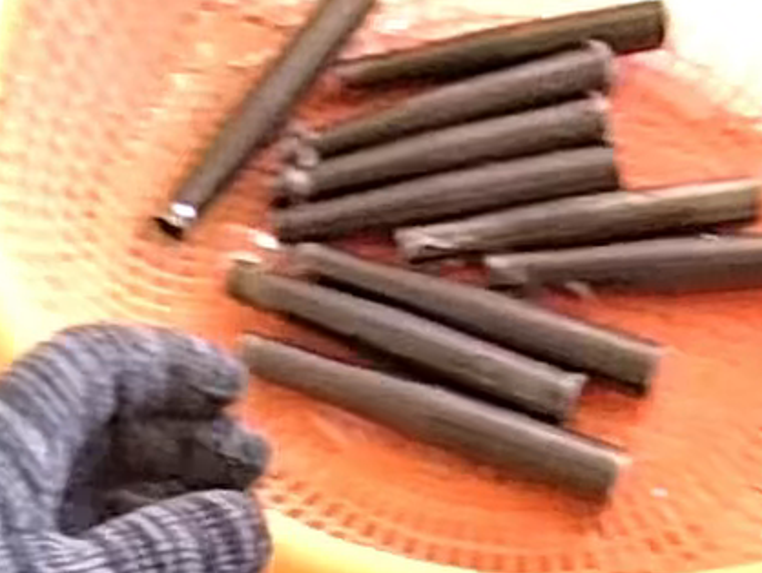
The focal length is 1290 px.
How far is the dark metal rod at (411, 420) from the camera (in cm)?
49.0
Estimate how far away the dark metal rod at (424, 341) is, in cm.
50.1
